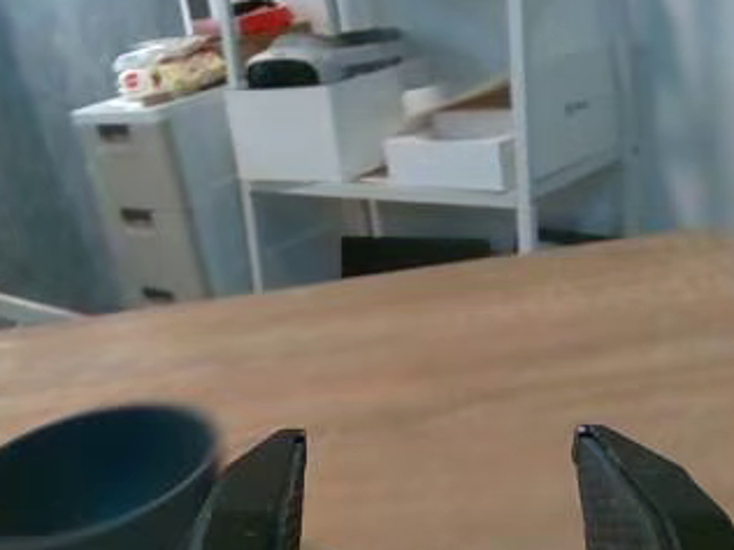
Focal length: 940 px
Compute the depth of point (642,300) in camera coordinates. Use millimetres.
~540 mm

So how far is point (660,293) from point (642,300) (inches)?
~0.6 in

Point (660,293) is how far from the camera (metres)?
~0.547 m

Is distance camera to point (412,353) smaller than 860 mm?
Yes

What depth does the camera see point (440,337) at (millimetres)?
~538 mm

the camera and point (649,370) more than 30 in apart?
No

